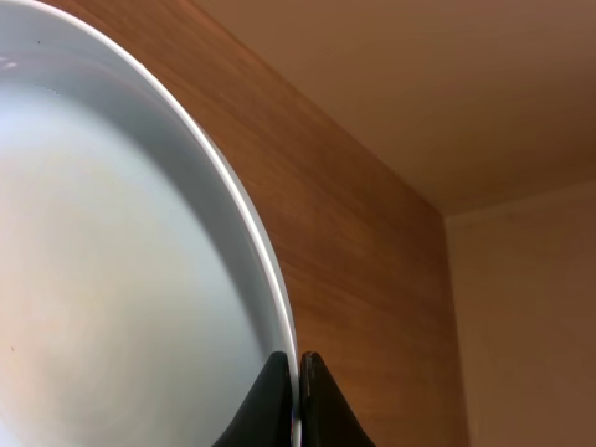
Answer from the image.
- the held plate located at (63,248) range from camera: 0.113 m
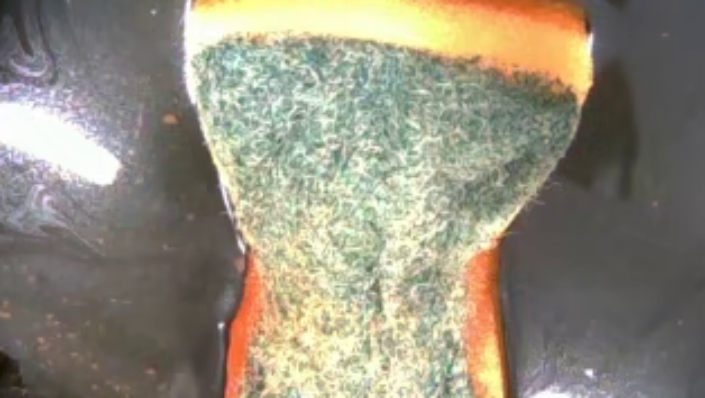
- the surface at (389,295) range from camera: 0.108 m
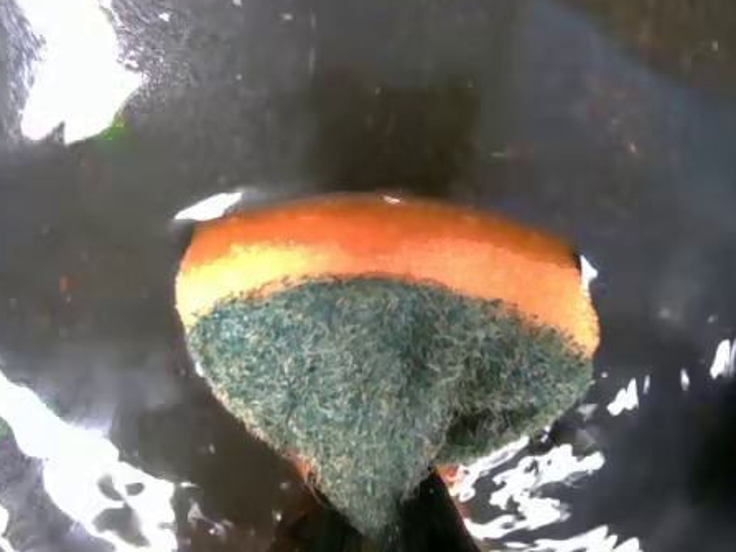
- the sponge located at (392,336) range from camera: 0.073 m
